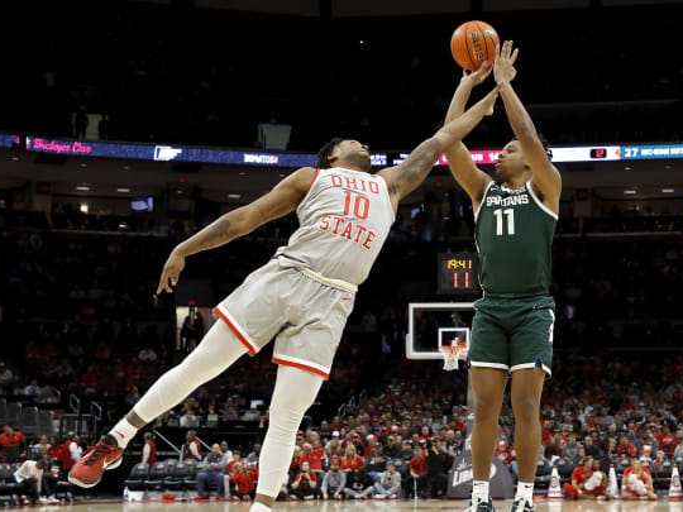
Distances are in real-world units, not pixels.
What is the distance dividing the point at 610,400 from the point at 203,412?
396 inches

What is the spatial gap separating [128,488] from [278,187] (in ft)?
53.3

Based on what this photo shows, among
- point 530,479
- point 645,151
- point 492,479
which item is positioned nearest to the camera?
point 530,479

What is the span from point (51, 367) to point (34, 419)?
3728 millimetres

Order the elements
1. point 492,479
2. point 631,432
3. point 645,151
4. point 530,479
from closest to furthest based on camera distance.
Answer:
point 530,479 → point 492,479 → point 631,432 → point 645,151

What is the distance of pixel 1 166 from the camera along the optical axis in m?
33.6

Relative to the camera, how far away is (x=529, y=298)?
6.31m

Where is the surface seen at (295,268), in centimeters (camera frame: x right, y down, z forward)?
(-24, 7, 548)

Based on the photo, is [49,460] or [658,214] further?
[658,214]

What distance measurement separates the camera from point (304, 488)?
64.7ft

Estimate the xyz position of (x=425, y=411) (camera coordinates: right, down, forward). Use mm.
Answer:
(2040, 3772, 25440)

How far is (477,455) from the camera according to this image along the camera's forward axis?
249 inches

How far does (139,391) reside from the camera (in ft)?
91.4

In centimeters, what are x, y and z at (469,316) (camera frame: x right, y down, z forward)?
(248, 117, 2025)

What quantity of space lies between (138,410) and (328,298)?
112 cm

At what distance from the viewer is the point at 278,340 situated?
5390mm

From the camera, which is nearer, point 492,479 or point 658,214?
point 492,479

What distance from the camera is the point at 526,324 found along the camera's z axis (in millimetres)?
6244

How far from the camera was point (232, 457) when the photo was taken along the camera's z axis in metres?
20.7

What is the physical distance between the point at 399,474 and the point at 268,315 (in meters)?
15.1

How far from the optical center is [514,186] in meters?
6.55

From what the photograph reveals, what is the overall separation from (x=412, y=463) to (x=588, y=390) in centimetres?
868

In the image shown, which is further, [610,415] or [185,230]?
[185,230]
